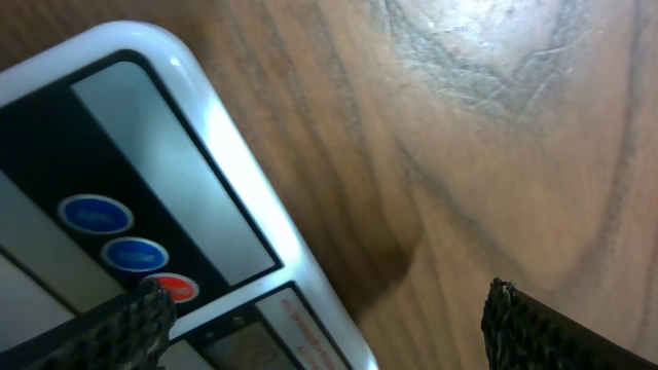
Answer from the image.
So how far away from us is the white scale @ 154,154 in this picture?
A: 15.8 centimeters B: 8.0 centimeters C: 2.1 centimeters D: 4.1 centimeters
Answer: B
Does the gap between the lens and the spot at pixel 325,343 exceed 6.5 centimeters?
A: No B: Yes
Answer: B
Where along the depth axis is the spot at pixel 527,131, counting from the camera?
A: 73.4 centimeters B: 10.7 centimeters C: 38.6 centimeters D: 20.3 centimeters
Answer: B
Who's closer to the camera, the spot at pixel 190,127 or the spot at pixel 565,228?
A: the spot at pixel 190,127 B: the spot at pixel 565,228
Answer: A
